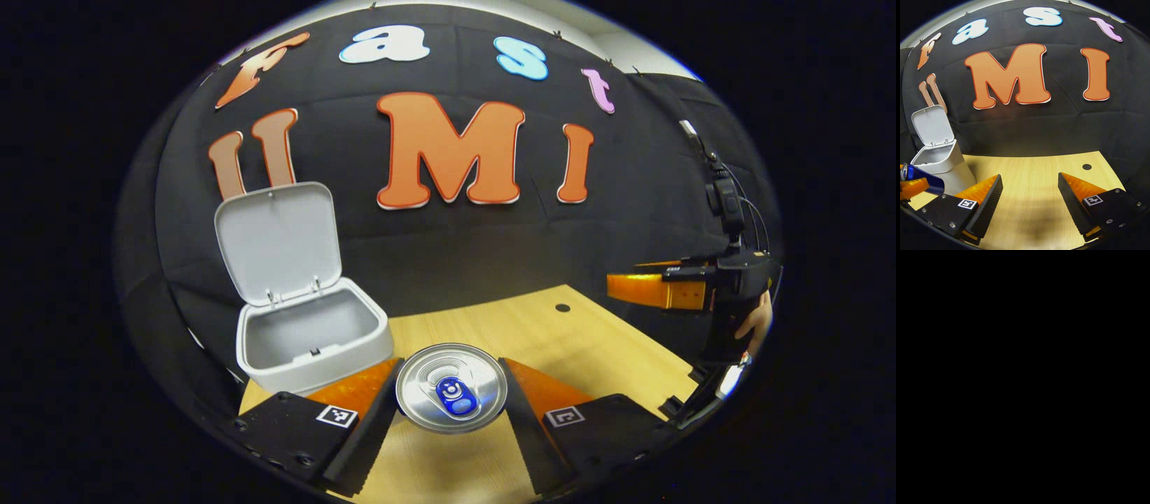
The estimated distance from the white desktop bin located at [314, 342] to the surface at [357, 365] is 10.0 inches.
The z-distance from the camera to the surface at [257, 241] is 11.0 inches.
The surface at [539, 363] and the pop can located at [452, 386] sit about 21.8 inches from each other.
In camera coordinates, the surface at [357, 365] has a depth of 9.8 inches.
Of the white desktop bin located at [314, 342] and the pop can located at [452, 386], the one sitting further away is the white desktop bin.
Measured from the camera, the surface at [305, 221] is 13.1 inches away.
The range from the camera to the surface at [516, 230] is 26.1 inches.
